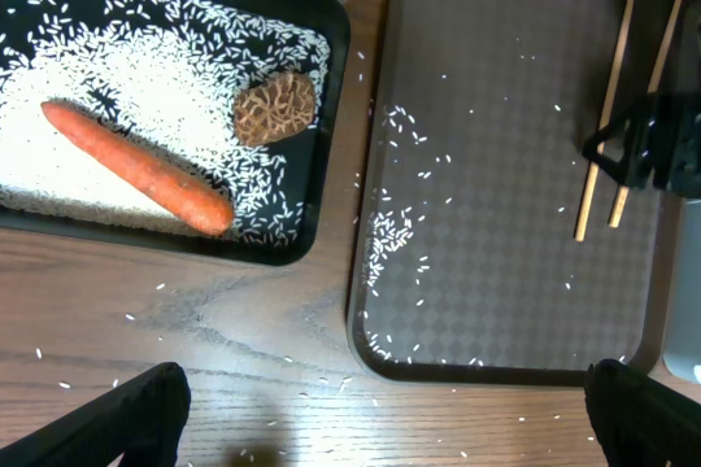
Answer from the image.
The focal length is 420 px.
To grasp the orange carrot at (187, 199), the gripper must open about 0.9 inches.
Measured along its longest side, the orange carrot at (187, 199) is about 5.5 inches.
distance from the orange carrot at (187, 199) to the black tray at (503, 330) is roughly 10.5 inches
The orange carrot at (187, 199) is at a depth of 10.8 inches.
